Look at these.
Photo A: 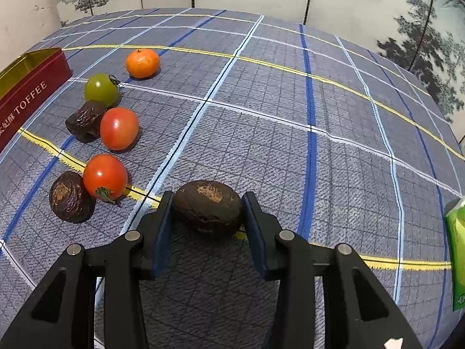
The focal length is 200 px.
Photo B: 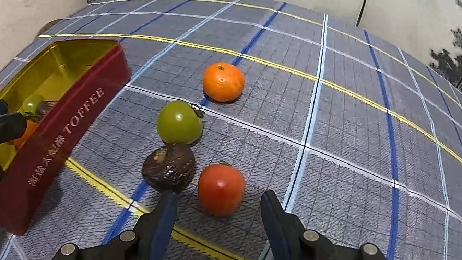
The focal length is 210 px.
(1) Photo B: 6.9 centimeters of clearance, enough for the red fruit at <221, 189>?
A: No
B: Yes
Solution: B
